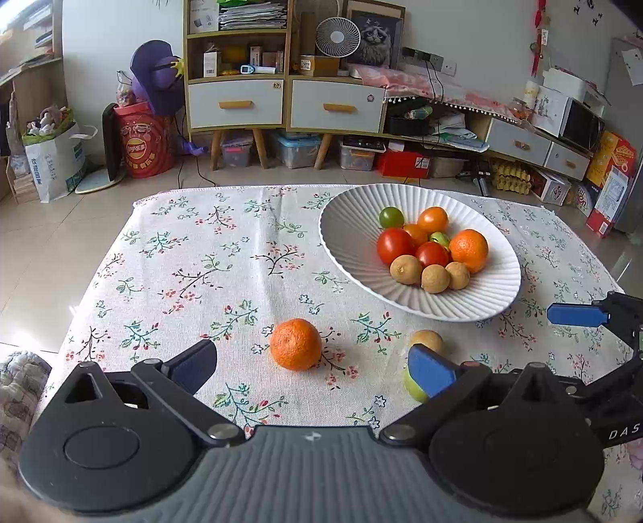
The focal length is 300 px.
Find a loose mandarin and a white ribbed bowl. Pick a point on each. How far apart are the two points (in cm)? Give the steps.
Loose mandarin: pixel (295, 344), depth ≈ 19.5 cm
White ribbed bowl: pixel (354, 225), depth ≈ 30.4 cm
Difference across the image ≈ 11.1 cm
Depth difference = 30.4 - 19.5 = 10.9 cm
Straight-line distance = √(difference across the image² + depth difference²) = √(11.1² + 10.9²) = 15.6 cm
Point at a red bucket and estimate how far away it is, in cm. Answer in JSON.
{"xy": [147, 141], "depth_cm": 101.4}
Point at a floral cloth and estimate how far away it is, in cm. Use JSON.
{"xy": [201, 262], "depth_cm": 28.6}
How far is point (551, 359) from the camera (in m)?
0.220
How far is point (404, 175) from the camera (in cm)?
122.9
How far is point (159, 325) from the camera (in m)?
0.227
